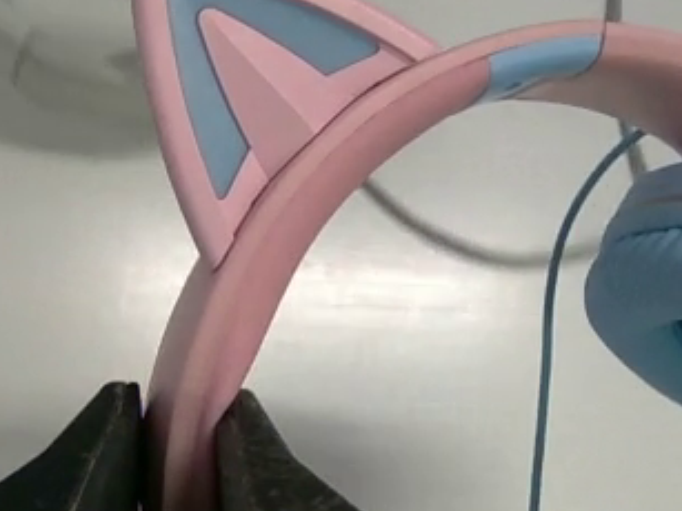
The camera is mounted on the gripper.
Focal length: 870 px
**Question:** depth from camera for the surface at [143, 427]
**Answer:** approximately 0.133 m

**Question:** Give me the depth of the surface at [445, 161].
**Answer:** approximately 0.371 m

**Question:** How far away from the viewer does the surface at [509, 245] sit?
**Answer:** approximately 0.370 m

**Question:** Tell me the distance from the viewpoint to the surface at [494, 41].
**Answer:** approximately 0.151 m

